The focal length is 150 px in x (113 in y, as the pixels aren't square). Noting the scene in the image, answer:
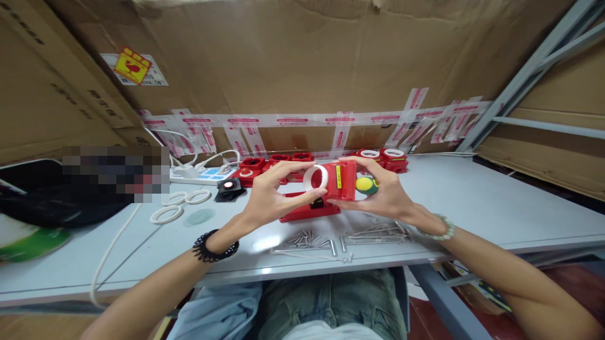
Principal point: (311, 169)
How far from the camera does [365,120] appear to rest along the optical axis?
1.391 feet

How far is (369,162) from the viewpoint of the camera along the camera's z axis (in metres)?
0.192

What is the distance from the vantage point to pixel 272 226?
0.958ft

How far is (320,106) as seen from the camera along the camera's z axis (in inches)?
15.37

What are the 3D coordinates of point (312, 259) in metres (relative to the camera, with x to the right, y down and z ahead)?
(0.002, 0.187, 0.233)

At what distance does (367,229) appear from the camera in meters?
0.280

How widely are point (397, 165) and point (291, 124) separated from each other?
13.75 inches

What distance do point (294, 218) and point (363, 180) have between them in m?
0.193

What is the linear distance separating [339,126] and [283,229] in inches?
14.69

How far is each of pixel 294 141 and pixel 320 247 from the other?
0.379m

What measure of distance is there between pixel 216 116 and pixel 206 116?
3.1 centimetres

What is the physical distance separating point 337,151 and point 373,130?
143 mm

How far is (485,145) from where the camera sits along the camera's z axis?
0.525 meters

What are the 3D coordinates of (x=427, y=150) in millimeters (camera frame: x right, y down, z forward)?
(443, -93, 572)

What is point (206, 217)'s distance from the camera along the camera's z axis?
0.321m

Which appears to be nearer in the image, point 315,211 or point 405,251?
point 405,251

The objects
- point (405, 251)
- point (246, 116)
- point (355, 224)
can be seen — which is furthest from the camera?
point (246, 116)

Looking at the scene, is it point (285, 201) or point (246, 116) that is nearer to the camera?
point (285, 201)

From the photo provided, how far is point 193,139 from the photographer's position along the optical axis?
0.461 metres

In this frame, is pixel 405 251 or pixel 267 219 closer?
pixel 267 219

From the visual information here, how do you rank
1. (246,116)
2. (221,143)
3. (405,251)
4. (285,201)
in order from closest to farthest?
(285,201), (405,251), (246,116), (221,143)

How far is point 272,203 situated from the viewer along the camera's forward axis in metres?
0.184

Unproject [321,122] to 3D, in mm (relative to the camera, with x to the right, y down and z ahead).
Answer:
(29, -173, 417)
